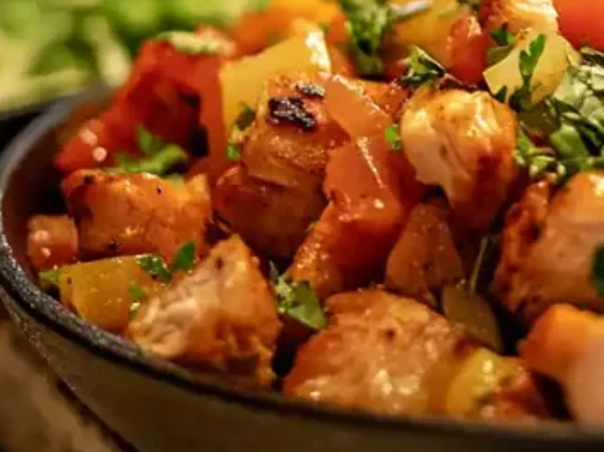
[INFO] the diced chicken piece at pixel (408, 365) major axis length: 4.6 cm
